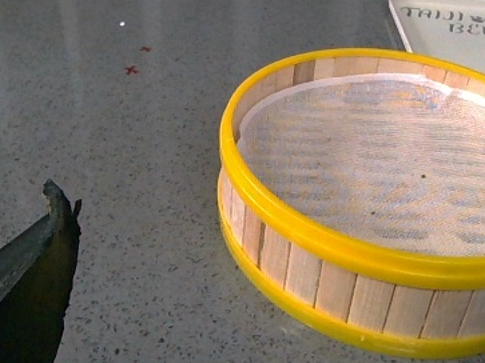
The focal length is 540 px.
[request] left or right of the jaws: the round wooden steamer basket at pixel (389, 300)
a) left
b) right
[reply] b
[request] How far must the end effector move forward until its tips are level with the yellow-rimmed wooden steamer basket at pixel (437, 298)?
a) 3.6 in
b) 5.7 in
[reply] a
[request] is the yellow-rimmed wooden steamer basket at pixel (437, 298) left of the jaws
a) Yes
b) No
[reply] b
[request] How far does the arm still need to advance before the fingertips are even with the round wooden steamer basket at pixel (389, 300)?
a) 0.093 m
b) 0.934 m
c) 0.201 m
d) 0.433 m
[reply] a
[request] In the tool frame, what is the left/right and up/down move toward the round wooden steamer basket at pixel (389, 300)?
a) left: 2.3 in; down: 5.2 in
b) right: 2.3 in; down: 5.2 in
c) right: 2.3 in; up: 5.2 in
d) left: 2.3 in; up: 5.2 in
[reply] b
